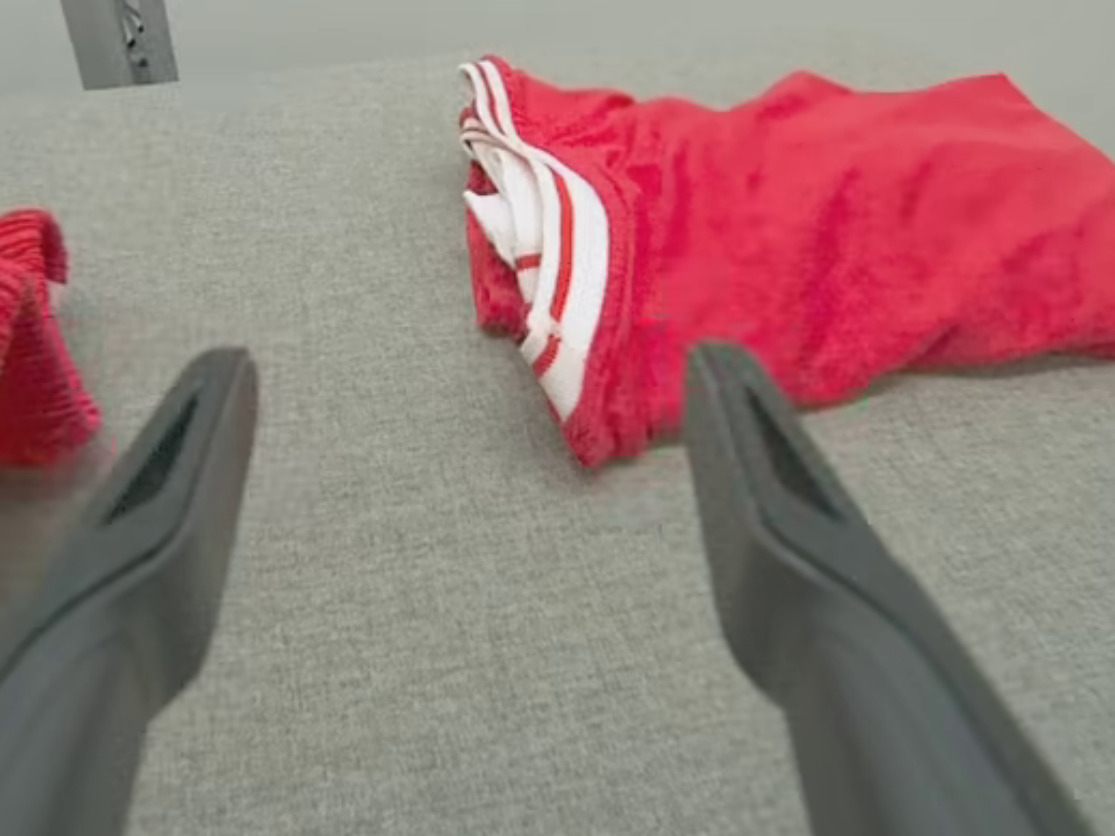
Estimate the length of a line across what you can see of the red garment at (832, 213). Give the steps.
Actual span ≈ 19.8 cm
Edges: (473, 273), (1113, 167)
Span in pixels = sqrt((1113 - 473)^2 + (273 - 167)^2) = 649 px
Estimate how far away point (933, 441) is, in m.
0.26
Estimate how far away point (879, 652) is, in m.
0.07
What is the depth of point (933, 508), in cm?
24.2
